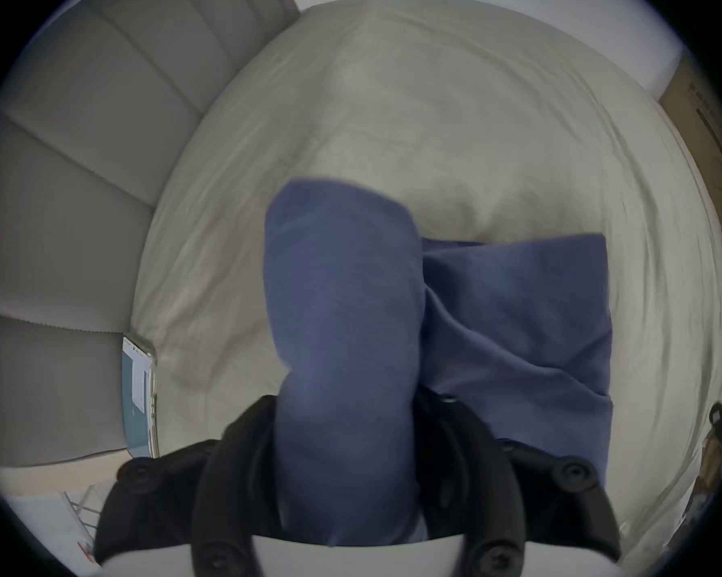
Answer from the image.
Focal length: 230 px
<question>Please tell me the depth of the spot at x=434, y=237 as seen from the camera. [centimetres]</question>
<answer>Estimated at 13.9 centimetres.</answer>
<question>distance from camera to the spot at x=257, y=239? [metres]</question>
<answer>Approximately 0.160 metres.</answer>
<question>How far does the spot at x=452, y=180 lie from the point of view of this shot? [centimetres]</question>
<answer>Estimated at 14.2 centimetres.</answer>
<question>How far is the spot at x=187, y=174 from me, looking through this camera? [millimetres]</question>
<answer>Its depth is about 203 millimetres.</answer>
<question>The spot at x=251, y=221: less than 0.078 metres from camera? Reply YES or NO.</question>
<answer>NO</answer>
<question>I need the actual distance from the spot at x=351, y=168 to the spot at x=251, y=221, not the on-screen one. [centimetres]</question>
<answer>Estimated: 8.7 centimetres.</answer>
